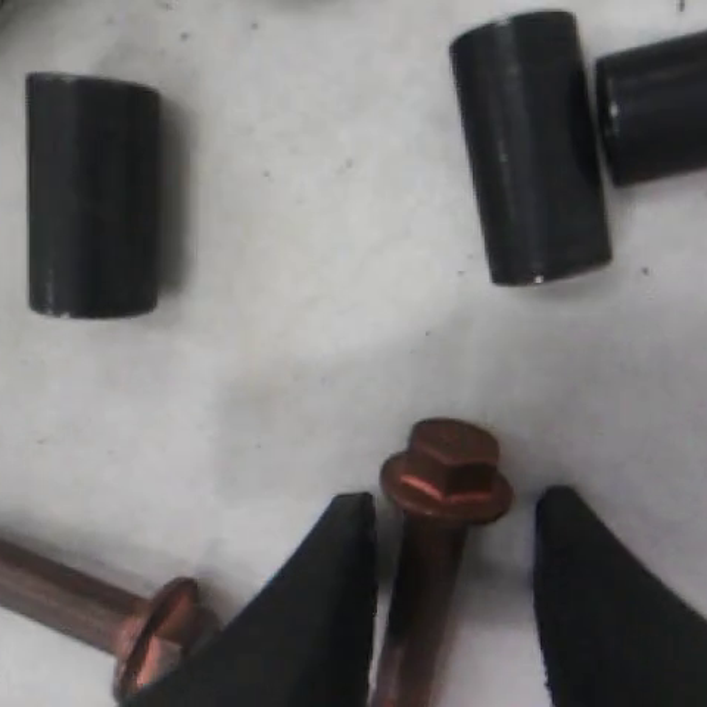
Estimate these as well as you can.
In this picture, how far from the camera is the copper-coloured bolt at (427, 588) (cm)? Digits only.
11.0

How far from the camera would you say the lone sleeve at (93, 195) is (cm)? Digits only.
9.6

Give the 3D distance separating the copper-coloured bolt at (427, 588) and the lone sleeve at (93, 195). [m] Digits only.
0.073

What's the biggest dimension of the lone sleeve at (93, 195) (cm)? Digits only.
3.1

